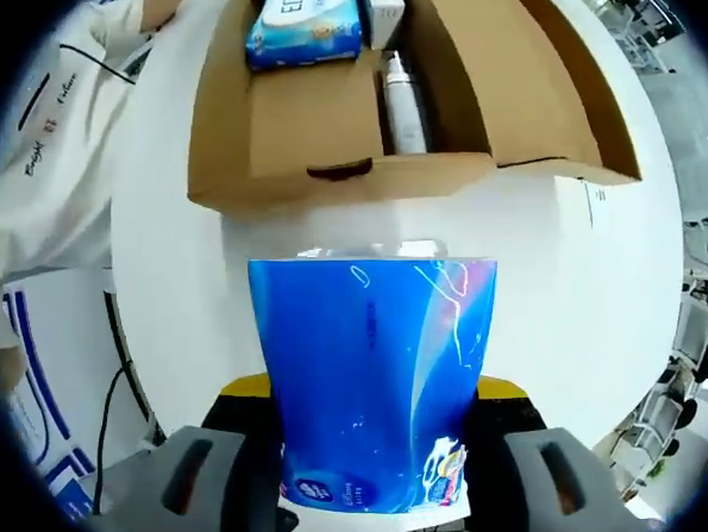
Find the depth of point (319, 388). [centimeters] Format: JSON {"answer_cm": 7.5}
Pick the farther one: point (551, 125) or point (321, 343). Format: JSON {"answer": "point (551, 125)"}
what depth is point (490, 72) at
[centimeters] Format: JSON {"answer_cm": 9.8}
